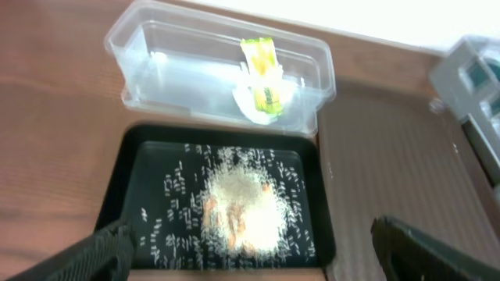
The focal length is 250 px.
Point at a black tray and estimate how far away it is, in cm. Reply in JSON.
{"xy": [158, 147], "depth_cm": 37.4}
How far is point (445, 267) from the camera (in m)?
0.062
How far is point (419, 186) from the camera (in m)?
0.414
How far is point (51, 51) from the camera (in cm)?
44.7
